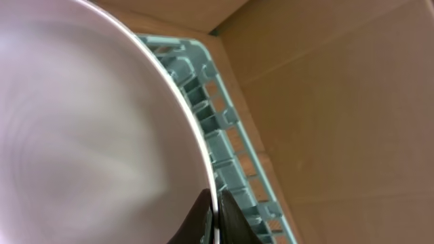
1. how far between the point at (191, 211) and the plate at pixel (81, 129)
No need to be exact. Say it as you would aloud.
nine centimetres
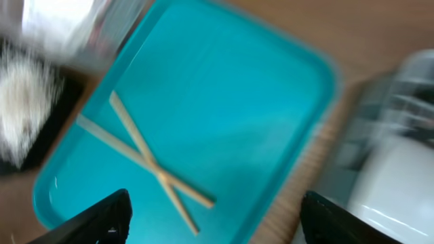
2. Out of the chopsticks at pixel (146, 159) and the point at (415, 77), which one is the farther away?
the chopsticks at pixel (146, 159)
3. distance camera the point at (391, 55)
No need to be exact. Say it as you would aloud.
twenty-nine centimetres
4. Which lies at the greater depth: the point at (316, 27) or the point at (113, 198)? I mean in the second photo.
the point at (316, 27)
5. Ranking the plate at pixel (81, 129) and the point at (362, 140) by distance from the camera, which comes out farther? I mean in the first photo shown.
the point at (362, 140)
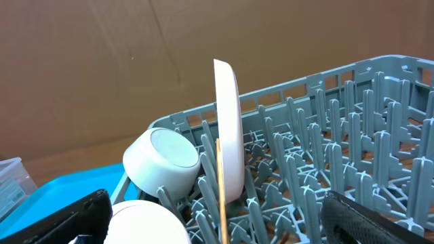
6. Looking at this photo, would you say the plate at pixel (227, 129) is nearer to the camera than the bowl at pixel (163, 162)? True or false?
true
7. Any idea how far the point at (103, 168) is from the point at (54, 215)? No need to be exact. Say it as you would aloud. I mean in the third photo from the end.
five centimetres
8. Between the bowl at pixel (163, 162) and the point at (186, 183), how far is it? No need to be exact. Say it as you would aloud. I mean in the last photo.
five centimetres
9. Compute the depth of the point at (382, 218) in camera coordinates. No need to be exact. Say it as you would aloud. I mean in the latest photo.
seven centimetres
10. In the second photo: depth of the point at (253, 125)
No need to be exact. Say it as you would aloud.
thirty centimetres
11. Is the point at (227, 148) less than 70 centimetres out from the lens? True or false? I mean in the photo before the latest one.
true
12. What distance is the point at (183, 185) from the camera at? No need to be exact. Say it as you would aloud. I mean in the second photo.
thirty centimetres
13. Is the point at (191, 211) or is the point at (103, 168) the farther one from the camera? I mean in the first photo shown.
the point at (103, 168)
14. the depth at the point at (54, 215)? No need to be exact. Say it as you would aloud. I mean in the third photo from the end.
fourteen centimetres
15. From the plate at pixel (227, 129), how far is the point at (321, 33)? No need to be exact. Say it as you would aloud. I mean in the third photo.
forty-six centimetres
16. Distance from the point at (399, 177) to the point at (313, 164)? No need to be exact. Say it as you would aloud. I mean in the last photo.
ten centimetres
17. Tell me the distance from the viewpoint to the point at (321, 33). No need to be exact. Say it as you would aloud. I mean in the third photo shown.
fifty-two centimetres
